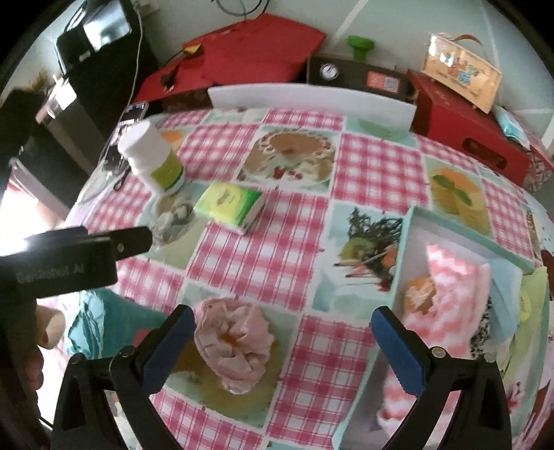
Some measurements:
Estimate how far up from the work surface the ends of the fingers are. About 2.3 inches.
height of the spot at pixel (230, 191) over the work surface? About 0.9 inches.
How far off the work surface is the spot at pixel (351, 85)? About 1.6 inches.
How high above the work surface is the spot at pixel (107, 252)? About 5.4 inches.
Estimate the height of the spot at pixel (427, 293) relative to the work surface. About 0.9 inches.
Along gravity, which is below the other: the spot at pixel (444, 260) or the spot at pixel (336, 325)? The spot at pixel (336, 325).
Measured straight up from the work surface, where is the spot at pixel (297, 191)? About 0.0 inches.
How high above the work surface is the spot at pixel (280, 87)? About 1.0 inches.
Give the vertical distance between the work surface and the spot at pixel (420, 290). About 0.8 inches.
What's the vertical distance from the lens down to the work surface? About 7.5 inches.
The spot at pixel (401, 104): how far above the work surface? About 1.1 inches.
